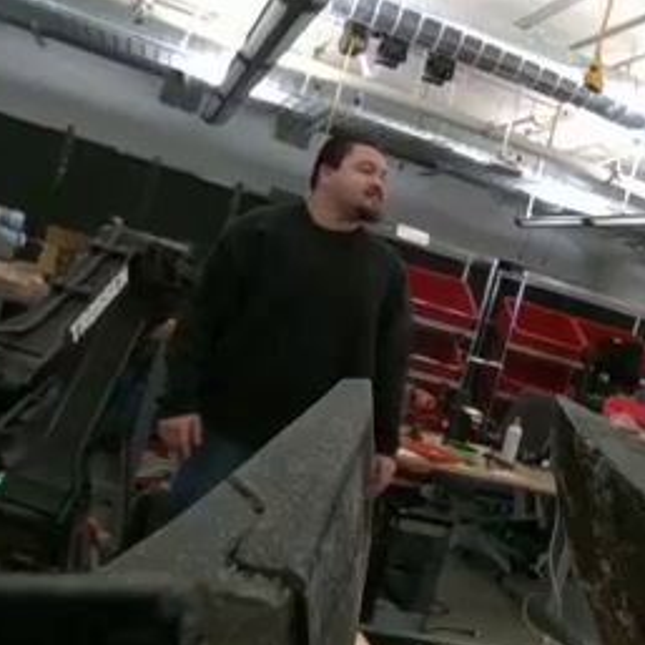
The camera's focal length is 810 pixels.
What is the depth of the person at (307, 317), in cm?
180.4
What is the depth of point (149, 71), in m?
4.74
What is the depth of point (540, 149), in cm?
477.1
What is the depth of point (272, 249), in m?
1.78
